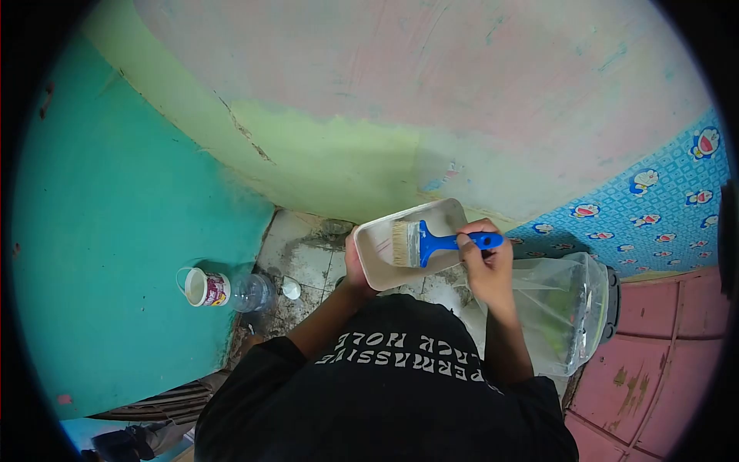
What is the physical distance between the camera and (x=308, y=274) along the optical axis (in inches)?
58.88

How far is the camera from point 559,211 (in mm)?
594

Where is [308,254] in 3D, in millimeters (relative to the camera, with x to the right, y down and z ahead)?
(-437, 97, 1517)

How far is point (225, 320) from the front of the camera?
1.286 metres

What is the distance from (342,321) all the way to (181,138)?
2.932 feet

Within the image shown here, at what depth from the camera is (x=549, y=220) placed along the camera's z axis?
2.203 ft

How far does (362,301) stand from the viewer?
0.430 metres

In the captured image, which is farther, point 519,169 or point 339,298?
point 519,169

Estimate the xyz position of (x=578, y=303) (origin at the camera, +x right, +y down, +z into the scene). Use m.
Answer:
(0.598, 0.187, 0.486)

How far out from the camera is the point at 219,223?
3.341 ft

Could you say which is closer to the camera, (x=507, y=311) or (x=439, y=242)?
(x=507, y=311)

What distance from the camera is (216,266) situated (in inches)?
47.36

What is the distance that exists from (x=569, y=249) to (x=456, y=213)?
915 mm

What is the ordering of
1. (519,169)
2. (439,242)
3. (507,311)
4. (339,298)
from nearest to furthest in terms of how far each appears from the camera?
(507,311) → (439,242) → (339,298) → (519,169)

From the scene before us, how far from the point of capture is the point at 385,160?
2.162ft

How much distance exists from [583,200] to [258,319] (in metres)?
1.835

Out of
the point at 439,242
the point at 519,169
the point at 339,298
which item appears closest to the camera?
the point at 439,242

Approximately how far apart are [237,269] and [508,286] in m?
1.455

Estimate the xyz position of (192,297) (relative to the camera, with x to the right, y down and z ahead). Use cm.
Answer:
(-90.3, 28.7, 88.8)

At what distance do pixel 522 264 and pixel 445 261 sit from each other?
59.0 cm

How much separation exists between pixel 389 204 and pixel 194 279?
1.075 meters

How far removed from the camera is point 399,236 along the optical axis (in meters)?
0.404
